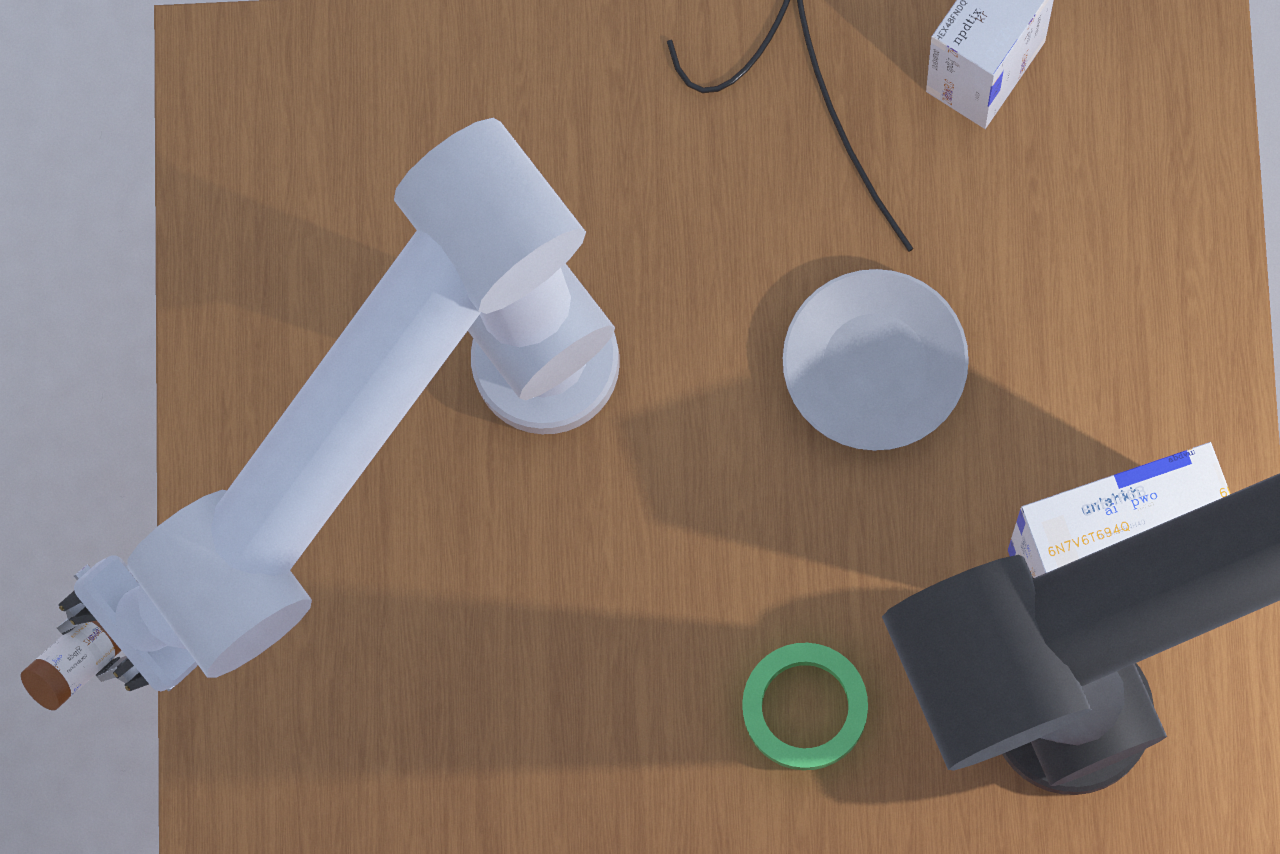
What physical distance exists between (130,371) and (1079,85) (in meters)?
1.38

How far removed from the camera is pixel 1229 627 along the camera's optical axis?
10.300 feet

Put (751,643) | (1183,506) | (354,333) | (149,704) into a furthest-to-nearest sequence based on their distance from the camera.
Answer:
(149,704) > (751,643) > (1183,506) > (354,333)

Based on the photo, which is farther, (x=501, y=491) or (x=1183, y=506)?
(x=501, y=491)

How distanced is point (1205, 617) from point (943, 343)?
2.515ft

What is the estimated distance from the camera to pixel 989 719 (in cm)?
240.4

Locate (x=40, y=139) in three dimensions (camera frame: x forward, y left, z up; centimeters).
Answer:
(423.3, 70.9, 34.0)

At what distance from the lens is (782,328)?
10.539ft

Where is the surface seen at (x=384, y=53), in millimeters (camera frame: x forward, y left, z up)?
(3282, 234, 343)

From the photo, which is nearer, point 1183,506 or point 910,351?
point 1183,506

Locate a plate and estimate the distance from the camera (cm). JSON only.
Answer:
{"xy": [875, 359], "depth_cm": 319.8}

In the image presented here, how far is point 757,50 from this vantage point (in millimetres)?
3260

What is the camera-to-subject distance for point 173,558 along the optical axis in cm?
275.2

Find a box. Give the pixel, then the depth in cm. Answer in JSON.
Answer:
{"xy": [984, 53], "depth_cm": 308.0}

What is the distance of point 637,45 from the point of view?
3.27 metres

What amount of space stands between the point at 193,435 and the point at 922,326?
2.171 feet

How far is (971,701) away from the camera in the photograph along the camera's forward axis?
241.0 centimetres

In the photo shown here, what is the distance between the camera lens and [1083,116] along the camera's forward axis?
3.24m

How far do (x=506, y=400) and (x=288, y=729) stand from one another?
34.9cm
